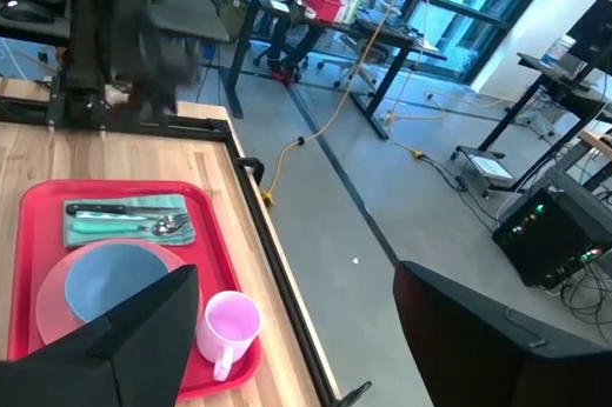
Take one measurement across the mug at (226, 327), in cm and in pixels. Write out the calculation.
Real size ≈ 11.2 cm
Edges: (205, 358), (248, 296)
Size in pixels = sqrt((248 - 205)^2 + (358 - 296)^2) = 75 px
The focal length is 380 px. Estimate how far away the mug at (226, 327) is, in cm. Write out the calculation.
Depth = focal length * real size / size in pixels = 380 * 11.2 / 75 = 56.7 cm
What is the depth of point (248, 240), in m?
0.81
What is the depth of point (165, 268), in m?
0.61
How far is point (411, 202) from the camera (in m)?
2.79
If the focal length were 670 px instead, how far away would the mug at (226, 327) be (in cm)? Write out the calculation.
Depth = focal length * real size / size in pixels = 670 * 11.2 / 75 = 100.1 cm
